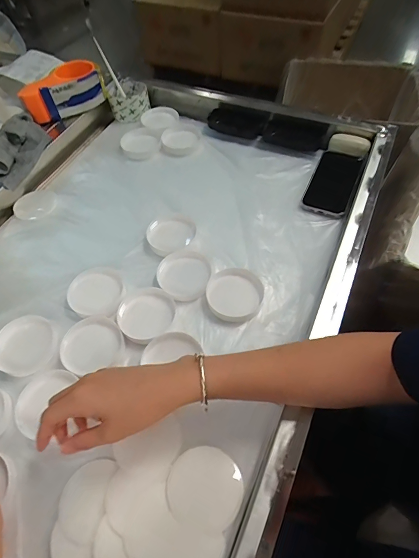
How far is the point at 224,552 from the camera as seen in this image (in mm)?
321

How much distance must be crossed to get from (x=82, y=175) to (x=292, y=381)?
0.528m

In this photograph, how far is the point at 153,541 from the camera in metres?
0.322

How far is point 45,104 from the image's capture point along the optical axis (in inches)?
25.49

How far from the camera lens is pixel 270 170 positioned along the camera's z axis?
622 mm

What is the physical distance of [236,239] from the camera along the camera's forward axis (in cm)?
52.7

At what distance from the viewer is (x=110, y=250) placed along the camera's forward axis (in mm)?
528

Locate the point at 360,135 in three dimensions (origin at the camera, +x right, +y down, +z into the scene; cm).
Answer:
(27.1, -26.0, 62.0)

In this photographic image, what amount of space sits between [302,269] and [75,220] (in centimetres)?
37.3

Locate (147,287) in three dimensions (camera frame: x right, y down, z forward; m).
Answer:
(-0.089, 0.012, 0.492)

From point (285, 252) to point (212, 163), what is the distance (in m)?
0.233

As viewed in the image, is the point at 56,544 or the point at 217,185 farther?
the point at 217,185

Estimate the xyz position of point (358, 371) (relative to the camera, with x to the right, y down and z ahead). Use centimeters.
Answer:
(14.1, 8.7, 32.6)

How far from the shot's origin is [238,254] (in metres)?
0.517

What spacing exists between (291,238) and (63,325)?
0.356 metres

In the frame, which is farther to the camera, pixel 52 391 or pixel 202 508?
pixel 52 391

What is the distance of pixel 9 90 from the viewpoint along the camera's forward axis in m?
0.773

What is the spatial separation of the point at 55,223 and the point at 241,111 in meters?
0.418

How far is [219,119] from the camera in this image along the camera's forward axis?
2.252 ft

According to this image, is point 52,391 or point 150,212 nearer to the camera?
point 52,391

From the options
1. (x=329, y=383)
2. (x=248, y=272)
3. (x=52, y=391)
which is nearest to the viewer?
(x=329, y=383)

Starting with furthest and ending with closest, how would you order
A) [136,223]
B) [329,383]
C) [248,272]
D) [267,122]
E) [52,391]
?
[267,122] > [136,223] > [248,272] > [52,391] > [329,383]

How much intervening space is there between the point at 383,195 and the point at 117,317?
2.054 feet
